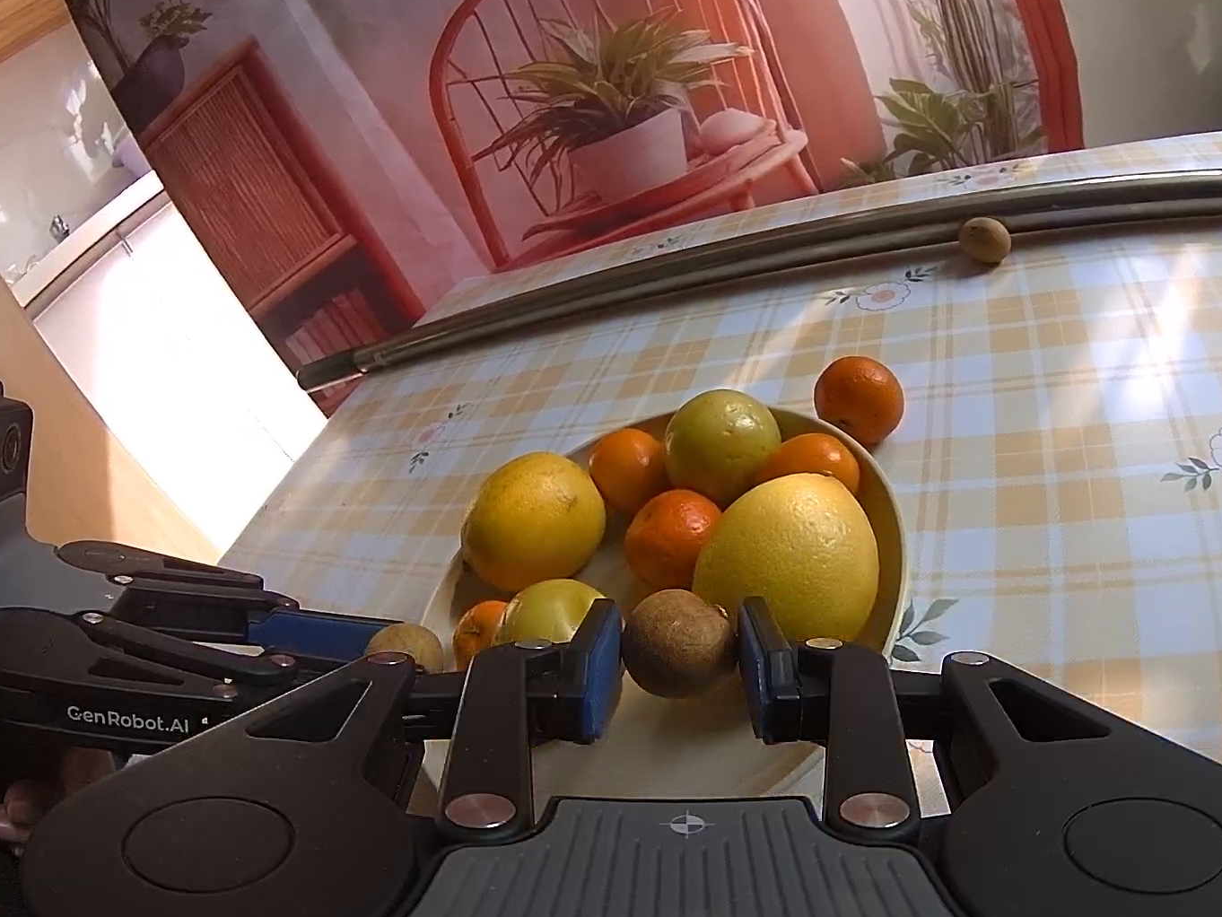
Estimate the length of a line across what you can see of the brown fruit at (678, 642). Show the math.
Physical size ≈ 2.2 cm
Opposite edges: (678, 589), (678, 697)
Size in the image = 697 − 589 = 108 px
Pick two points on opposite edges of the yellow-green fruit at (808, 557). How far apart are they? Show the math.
Physical size ≈ 5.2 cm
Opposite edges: (721, 516), (876, 590)
Size in the image = √((876 − 721)² + (590 − 516)²) = 172 px
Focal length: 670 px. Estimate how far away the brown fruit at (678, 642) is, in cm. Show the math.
Depth = focal length × physical size ÷ size in the image = 670 × 2.2 ÷ 108 = 13.6 cm
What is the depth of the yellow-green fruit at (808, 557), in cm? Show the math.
Depth = focal length × physical size ÷ size in the image = 670 × 5.2 ÷ 172 = 20.3 cm
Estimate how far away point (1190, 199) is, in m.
0.277
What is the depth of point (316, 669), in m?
0.169
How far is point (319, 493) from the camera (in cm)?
47.1
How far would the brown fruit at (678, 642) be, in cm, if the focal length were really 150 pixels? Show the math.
Depth = focal length × physical size ÷ size in the image = 150 × 2.2 ÷ 108 = 3.1 cm
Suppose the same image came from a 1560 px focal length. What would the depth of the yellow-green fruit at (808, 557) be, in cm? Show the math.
Depth = focal length × physical size ÷ size in the image = 1560 × 5.2 ÷ 172 = 47.2 cm
